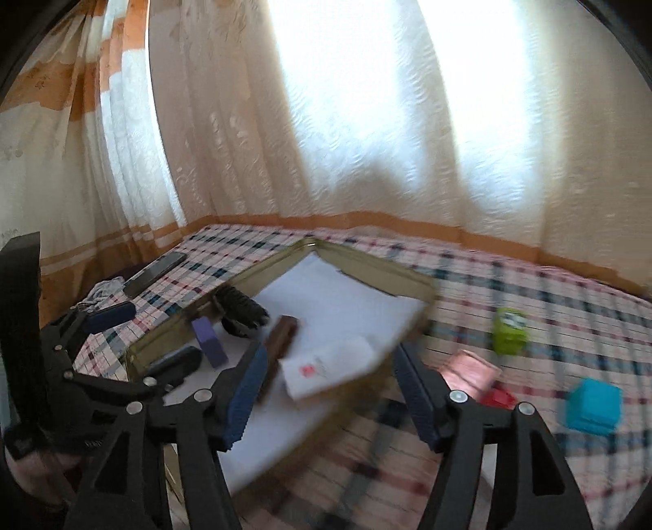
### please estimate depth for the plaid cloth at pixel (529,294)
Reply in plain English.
It's about 10.4 inches away.

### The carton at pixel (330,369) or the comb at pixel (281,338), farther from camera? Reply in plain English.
The comb.

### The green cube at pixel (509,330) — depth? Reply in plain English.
Depth: 7.5 inches.

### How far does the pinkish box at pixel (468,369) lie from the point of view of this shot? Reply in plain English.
I'd estimate 7.2 inches.

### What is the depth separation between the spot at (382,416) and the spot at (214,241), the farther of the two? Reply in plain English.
13.7 inches.

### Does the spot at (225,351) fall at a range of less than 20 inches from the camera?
Yes.

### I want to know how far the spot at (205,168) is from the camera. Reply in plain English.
20.8 inches or so.

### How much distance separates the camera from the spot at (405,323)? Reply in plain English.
Roughly 9.9 inches.

